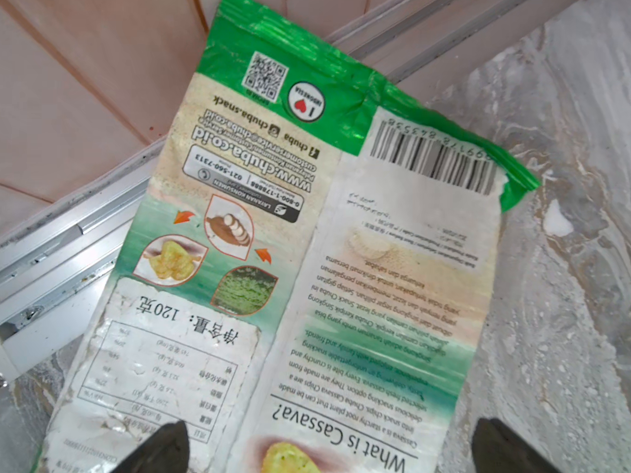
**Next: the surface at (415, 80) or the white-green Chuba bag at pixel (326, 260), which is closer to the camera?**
The white-green Chuba bag at pixel (326, 260)

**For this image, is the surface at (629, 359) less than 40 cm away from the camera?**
Yes

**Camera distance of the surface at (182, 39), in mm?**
172 mm

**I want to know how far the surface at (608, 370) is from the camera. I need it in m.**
0.170 m

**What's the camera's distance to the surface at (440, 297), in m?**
0.158 m

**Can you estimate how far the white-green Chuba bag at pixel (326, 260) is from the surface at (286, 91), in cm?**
8.4 cm

